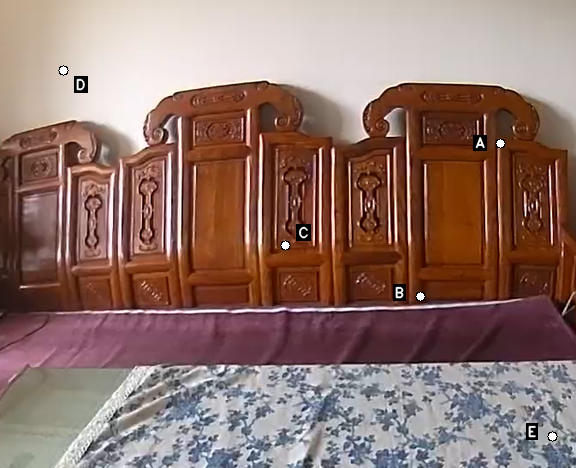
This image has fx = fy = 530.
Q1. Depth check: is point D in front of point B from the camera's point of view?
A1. No.

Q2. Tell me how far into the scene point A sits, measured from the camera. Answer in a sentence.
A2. The photo places point A at a depth of 146 cm.

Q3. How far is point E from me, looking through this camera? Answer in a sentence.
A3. Point E sits 63 cm from the camera.

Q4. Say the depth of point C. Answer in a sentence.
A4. Point C has a depth from the camera of 159 cm.

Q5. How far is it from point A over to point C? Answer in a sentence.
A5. Point A and point C are 71 cm apart.

